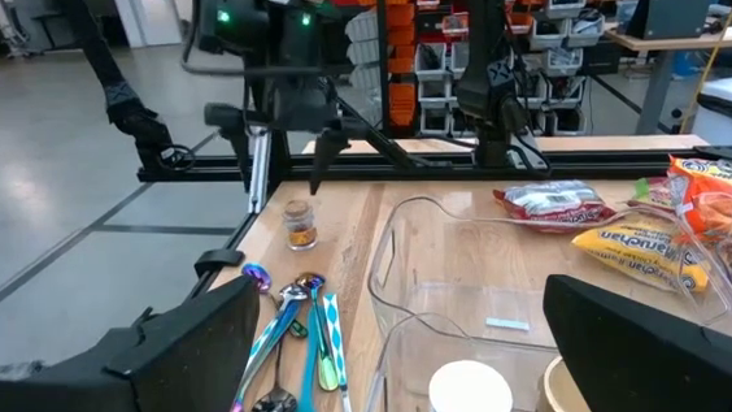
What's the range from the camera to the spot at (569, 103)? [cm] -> 210.4 cm.
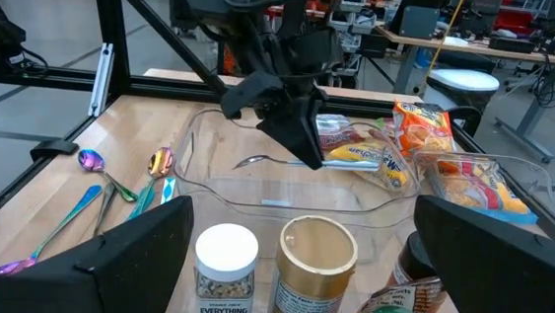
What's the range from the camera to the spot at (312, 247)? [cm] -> 22.5 cm.
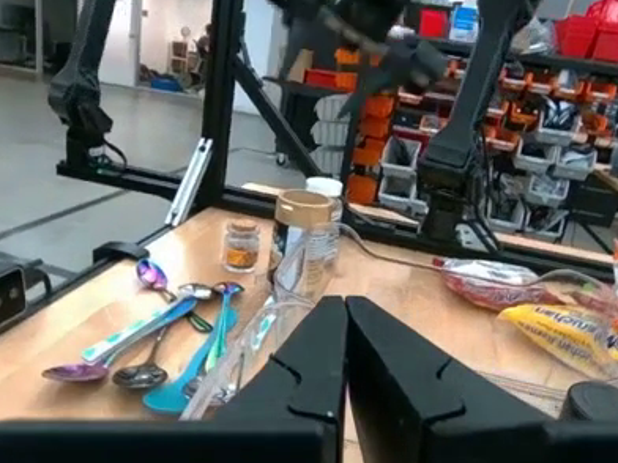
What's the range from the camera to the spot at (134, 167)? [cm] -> 87.7 cm.
